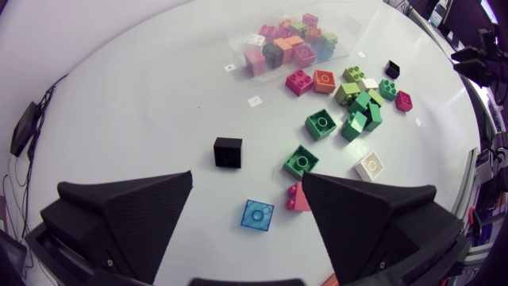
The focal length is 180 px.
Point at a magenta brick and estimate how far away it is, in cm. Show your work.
Pixel: (298, 80)
Endpoints: (291, 74), (307, 90)
Size in the image = √((307 − 291)² + (90 − 74)²) = 23 px
Actual size ≈ 3.4 cm
Depth = focal length × actual size ÷ size in the image = 180 × 3.4 ÷ 23 = 26.6 cm
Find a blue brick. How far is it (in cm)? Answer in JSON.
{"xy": [258, 210], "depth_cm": 18.4}
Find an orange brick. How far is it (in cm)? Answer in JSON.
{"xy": [323, 76], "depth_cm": 26.2}
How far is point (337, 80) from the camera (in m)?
0.284
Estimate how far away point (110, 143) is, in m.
0.246
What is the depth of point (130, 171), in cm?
22.5
